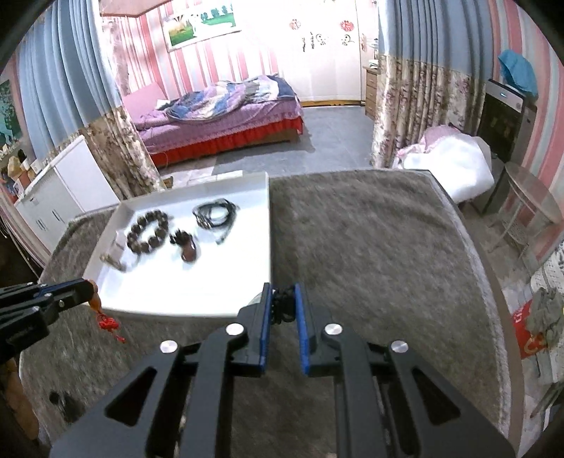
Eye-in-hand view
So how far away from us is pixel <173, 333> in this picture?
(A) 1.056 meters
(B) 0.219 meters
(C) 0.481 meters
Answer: (B)
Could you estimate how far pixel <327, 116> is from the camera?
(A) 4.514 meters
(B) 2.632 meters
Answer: (B)
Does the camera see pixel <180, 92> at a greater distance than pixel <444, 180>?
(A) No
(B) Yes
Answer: (B)
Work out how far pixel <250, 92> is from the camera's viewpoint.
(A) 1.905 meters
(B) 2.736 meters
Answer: (A)
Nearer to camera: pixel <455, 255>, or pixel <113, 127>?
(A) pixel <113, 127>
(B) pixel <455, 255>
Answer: (B)
